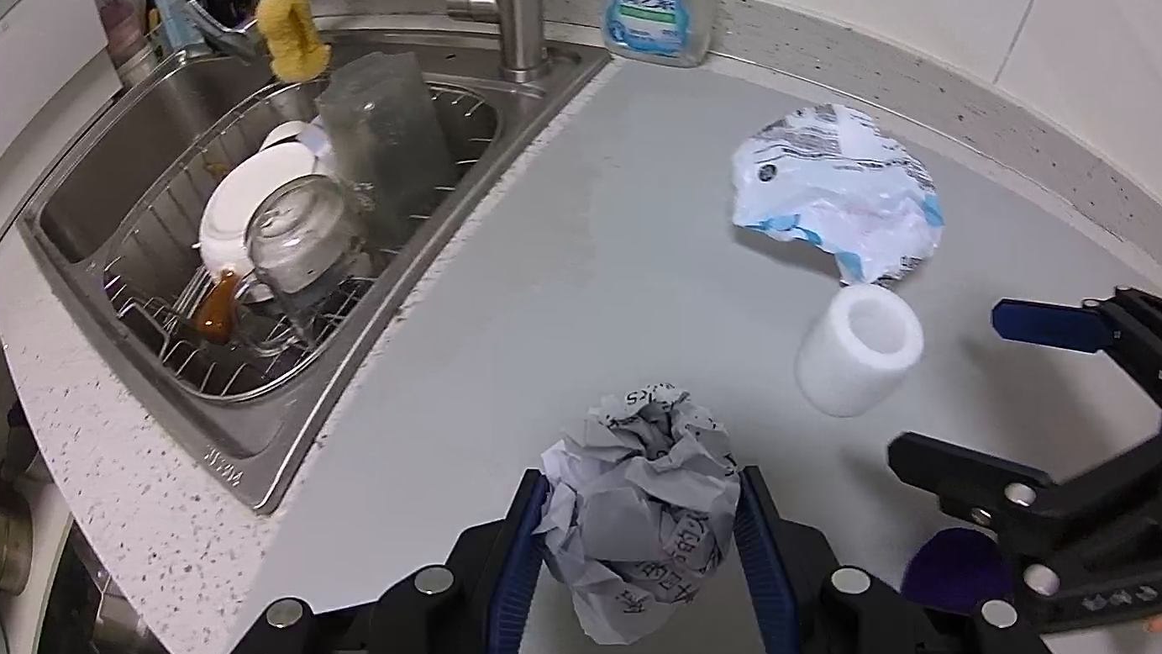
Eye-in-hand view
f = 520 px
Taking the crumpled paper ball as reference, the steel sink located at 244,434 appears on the left side in the photo.
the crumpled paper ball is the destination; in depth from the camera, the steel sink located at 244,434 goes closer
